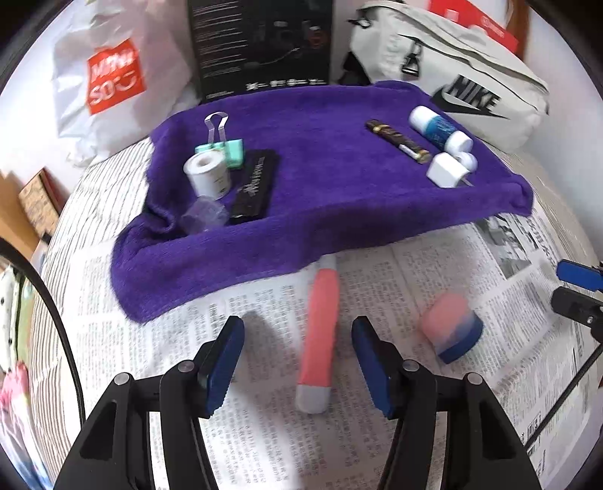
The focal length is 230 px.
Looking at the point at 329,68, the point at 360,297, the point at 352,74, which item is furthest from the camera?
the point at 352,74

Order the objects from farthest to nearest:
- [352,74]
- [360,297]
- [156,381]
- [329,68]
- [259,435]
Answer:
[352,74]
[329,68]
[360,297]
[259,435]
[156,381]

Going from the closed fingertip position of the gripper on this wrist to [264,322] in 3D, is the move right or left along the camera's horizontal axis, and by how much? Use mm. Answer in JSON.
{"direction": "left", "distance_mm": 19}

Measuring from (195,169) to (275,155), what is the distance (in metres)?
0.069

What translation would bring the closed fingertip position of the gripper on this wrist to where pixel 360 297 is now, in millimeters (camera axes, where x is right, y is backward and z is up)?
(37, -2, 14)

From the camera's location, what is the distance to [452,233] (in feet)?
0.510

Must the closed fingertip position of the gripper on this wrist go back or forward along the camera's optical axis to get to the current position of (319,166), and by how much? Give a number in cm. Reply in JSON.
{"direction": "forward", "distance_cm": 5.3}

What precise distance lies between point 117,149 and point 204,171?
243 mm

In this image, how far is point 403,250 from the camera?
5.80 inches

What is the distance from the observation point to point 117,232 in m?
0.164

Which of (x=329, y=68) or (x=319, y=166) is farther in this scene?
(x=329, y=68)

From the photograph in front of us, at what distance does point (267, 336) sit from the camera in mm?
122

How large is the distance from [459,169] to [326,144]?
4.97 inches

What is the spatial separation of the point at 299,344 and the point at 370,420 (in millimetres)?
57

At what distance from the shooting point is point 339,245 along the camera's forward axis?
138mm

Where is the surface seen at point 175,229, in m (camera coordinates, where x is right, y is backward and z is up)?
(-0.078, -0.132, 0.020)

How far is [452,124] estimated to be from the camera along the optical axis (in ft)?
0.601

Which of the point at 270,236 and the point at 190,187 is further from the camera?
the point at 190,187

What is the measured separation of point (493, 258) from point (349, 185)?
13.9 centimetres

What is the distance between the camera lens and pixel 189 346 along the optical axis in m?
0.117

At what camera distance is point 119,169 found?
217 mm

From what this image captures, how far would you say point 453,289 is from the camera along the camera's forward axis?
0.132 m

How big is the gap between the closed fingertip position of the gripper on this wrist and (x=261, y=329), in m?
0.021

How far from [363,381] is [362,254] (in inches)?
3.08

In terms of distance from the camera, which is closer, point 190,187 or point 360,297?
point 360,297

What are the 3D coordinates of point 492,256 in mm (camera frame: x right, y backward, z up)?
(163, -145, 5)

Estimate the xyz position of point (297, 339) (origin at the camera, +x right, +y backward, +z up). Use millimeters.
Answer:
(0, -121, -42)
